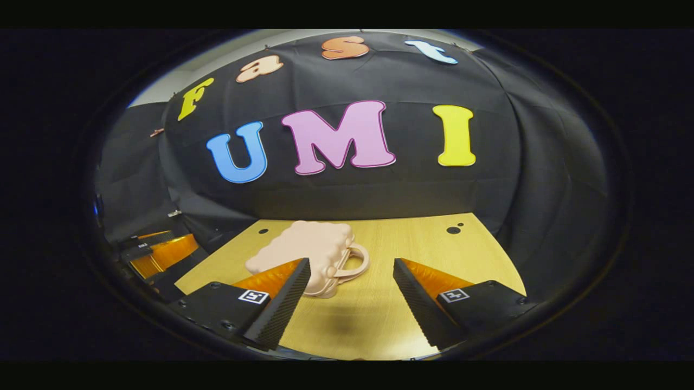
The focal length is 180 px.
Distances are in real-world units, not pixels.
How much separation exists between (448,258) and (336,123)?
0.613m

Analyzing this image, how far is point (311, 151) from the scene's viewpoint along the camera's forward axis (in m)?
0.580

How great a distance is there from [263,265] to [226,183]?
54.9cm

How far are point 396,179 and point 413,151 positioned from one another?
132mm

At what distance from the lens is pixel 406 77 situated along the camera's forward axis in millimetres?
427

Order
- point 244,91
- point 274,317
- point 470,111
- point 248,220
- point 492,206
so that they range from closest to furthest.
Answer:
point 274,317 < point 470,111 < point 244,91 < point 492,206 < point 248,220

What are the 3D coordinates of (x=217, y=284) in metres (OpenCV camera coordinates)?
(-0.079, 0.058, 0.070)

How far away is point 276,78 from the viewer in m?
0.481

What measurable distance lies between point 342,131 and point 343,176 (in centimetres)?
18.5

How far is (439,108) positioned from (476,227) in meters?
0.527

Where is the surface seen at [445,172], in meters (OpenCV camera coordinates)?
(0.361, -0.113, 0.557)

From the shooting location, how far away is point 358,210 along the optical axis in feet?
2.332

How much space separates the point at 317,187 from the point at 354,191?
142 mm

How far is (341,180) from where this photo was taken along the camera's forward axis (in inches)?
24.72

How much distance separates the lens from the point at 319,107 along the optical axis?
51.2cm

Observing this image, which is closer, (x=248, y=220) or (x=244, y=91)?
(x=244, y=91)

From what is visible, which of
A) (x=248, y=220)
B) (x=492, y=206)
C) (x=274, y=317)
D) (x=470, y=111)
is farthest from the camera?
(x=248, y=220)

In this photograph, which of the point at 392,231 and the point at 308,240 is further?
the point at 392,231

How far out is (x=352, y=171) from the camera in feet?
1.983

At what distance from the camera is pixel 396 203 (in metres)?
0.667

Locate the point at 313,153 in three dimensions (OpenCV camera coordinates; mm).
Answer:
(-122, -186, 583)

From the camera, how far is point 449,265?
411mm

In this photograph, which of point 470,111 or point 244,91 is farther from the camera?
point 244,91
